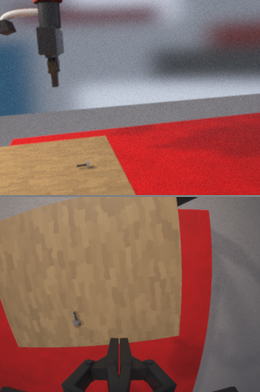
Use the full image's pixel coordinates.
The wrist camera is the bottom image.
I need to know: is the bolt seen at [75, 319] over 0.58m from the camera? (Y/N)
N
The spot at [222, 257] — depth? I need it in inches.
Approximately 42.0in.
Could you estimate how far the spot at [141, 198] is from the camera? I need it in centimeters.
About 23.6cm.
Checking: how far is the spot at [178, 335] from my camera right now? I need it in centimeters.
Estimated at 33.1cm.
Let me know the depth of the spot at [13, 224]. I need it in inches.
The spot at [13, 224] sits about 8.8in away.
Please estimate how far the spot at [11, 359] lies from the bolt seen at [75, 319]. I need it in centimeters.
25.6cm or so.
